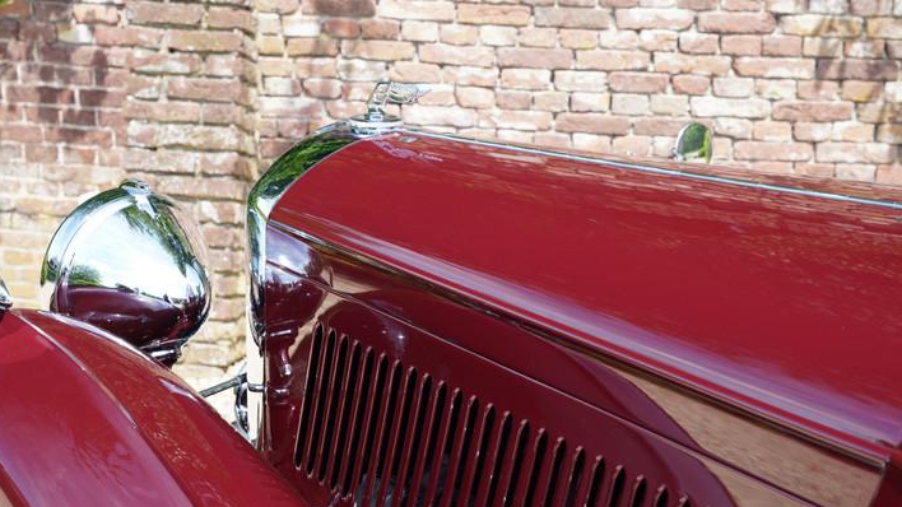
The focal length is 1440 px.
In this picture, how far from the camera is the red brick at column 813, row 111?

about 3.92 metres

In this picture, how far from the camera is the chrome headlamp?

about 1.89 metres

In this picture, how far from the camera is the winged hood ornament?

about 1.97 metres

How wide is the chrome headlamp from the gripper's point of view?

about 0.23 metres

